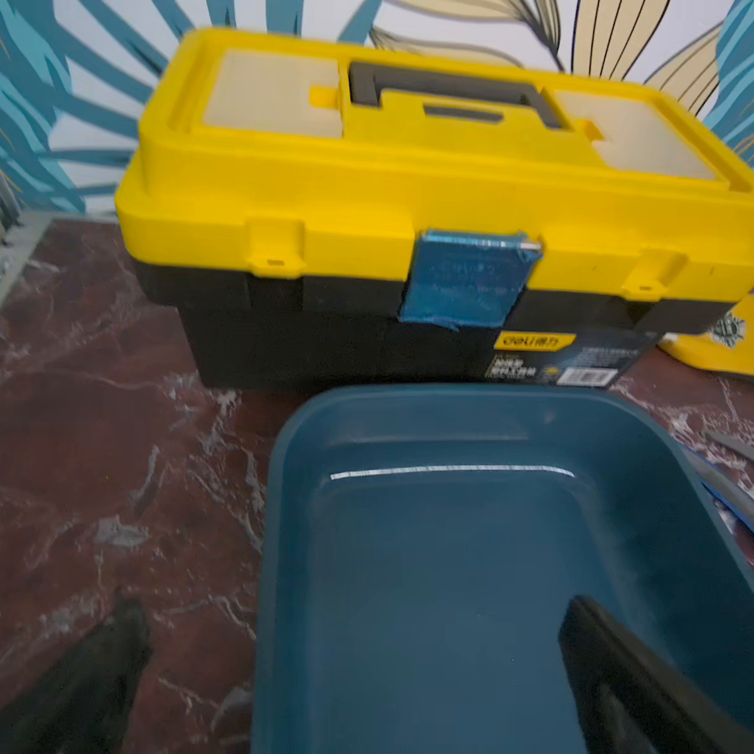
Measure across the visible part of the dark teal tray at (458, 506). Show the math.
True size ≈ 24.7 cm
Opposite edges: (262, 569), (749, 569)
Apparent size = 749 - 262 = 487 px
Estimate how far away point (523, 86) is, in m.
0.276
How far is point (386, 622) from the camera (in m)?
0.245
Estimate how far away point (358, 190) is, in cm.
19.7
